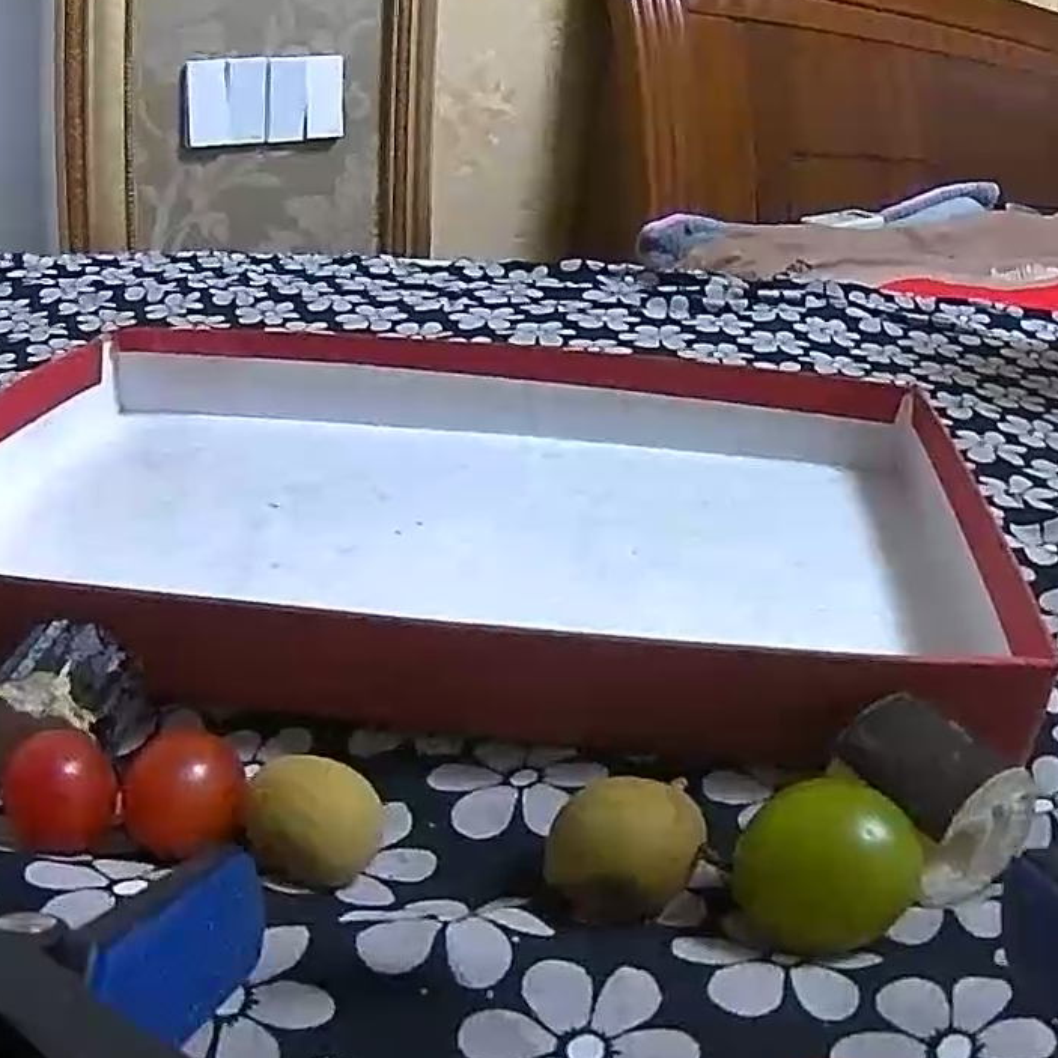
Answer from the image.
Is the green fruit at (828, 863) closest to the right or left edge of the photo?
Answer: right
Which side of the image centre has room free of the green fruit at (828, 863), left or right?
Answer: left
